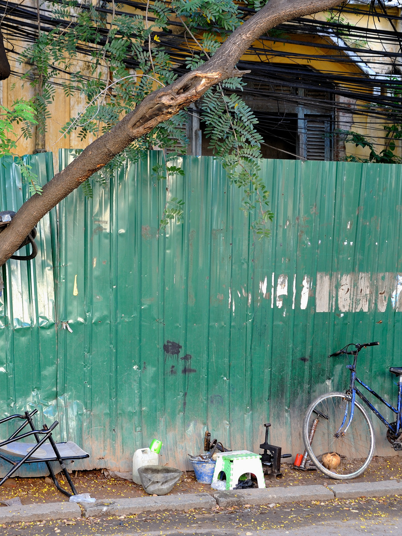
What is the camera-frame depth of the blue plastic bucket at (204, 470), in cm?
480.1
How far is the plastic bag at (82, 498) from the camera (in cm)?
432.0
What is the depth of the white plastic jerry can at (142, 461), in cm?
470.7
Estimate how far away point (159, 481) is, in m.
4.512
